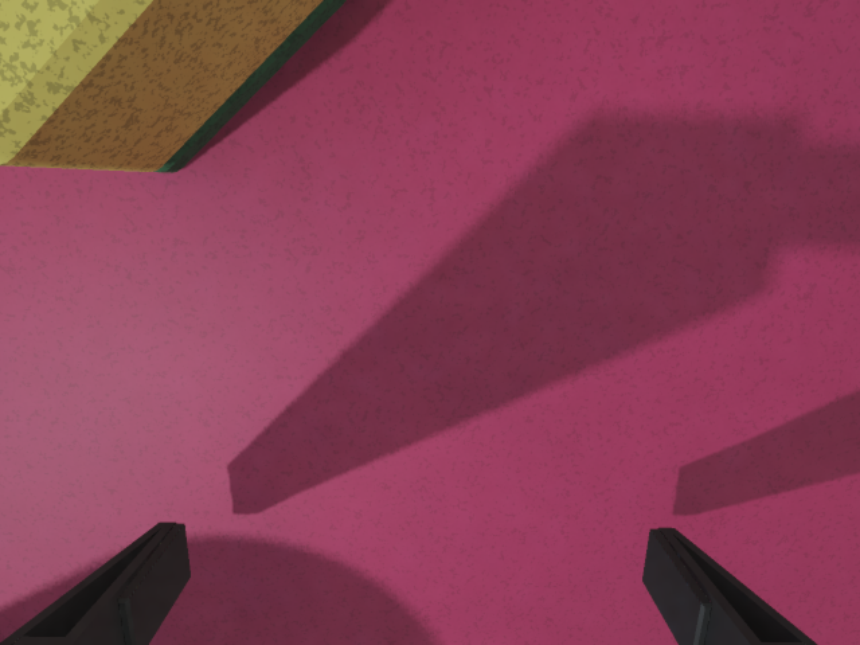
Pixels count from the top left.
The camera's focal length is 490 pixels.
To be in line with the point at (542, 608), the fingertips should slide three centimetres right.
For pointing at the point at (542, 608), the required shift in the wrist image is down.
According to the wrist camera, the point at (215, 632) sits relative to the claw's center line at three centimetres down.
